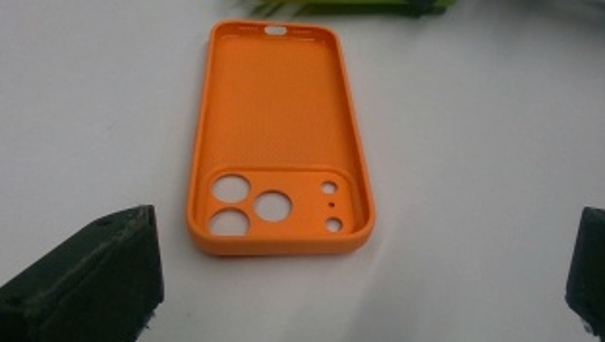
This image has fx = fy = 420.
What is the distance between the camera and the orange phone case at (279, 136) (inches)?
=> 8.2
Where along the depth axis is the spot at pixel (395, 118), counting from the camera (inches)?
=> 8.9
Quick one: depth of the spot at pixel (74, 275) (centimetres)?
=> 6.4
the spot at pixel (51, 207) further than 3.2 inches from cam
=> Yes.
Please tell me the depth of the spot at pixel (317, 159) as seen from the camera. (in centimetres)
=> 20.1
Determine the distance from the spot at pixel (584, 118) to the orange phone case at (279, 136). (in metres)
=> 0.185
